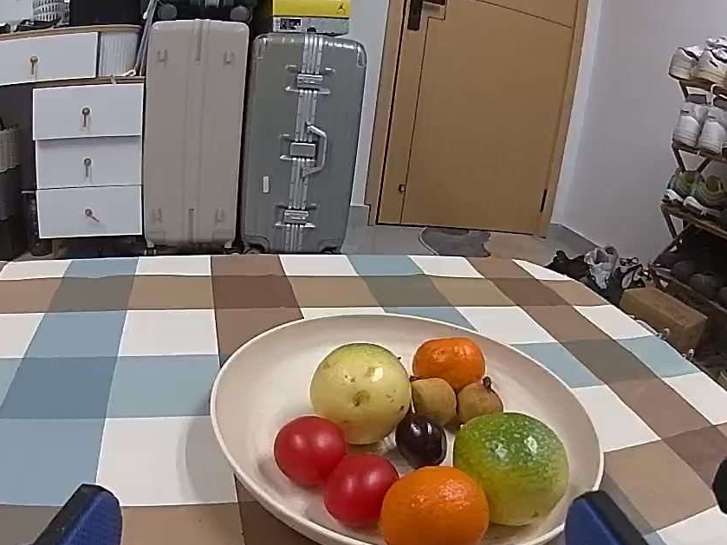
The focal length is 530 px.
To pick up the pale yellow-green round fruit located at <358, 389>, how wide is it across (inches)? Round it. 2 in
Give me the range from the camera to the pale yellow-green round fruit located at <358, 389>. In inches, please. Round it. 9 in
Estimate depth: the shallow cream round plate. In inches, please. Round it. 11 in
